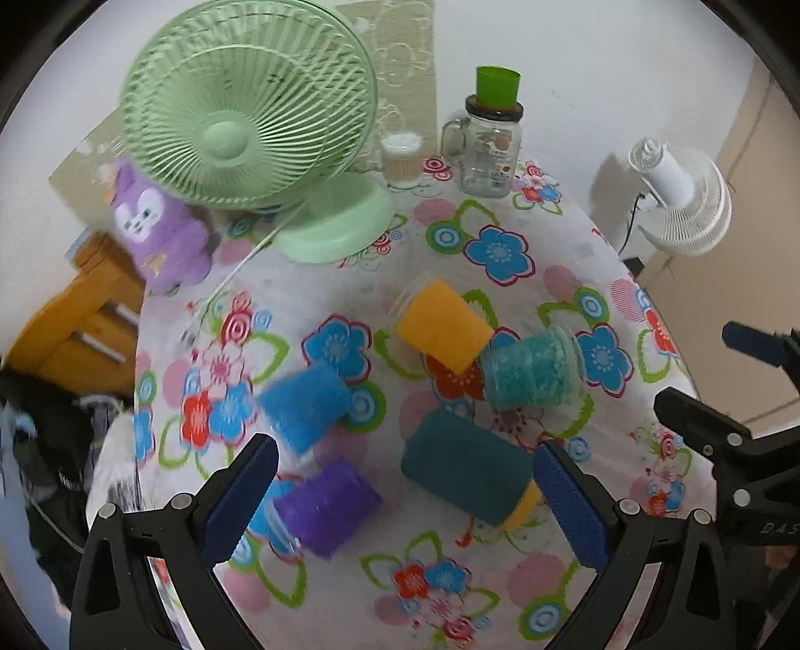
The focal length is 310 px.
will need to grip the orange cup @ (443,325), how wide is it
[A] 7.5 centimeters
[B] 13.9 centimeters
[A] 7.5 centimeters
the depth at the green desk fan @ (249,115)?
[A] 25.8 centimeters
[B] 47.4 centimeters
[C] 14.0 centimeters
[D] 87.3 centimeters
[C] 14.0 centimeters
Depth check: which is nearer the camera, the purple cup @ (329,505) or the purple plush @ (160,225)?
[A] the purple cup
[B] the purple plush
[A] the purple cup
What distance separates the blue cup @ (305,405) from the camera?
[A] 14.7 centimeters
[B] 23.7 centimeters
[B] 23.7 centimeters
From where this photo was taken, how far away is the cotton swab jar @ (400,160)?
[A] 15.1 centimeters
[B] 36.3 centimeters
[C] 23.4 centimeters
[B] 36.3 centimeters
